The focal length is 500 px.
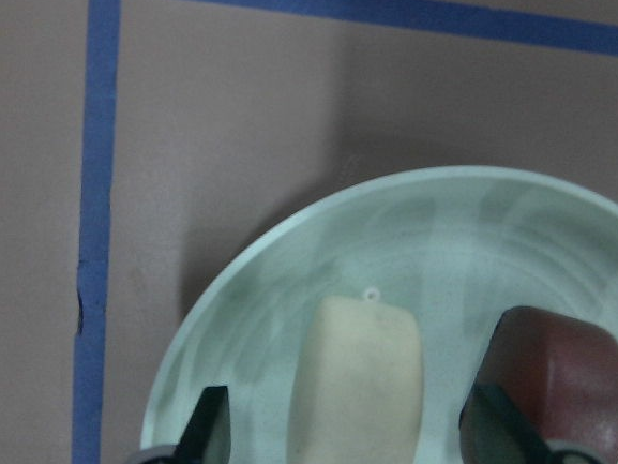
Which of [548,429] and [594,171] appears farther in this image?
[594,171]

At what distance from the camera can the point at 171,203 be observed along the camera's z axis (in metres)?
0.166

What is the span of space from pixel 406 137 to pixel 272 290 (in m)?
0.068

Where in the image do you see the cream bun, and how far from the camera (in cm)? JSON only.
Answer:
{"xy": [355, 380], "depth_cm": 14.1}

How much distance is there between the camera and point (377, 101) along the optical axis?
165mm

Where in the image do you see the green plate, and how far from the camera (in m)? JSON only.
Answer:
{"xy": [244, 322], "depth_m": 0.165}

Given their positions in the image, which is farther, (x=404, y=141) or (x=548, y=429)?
(x=404, y=141)

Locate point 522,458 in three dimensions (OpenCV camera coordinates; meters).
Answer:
(0.049, 0.052, 0.115)

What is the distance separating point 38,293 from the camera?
0.169m

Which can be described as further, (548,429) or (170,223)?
(170,223)

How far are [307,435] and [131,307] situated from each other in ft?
0.246

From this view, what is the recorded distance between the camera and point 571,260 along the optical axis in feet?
0.560

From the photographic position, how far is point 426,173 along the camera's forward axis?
143 mm

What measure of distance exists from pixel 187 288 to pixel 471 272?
0.099m

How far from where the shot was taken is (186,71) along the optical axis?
0.160m

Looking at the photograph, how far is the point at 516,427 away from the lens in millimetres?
124

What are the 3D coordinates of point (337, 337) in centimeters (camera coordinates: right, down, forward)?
(0.8, 3.1, 14.5)

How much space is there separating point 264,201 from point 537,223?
0.299ft

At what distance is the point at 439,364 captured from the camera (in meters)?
0.180
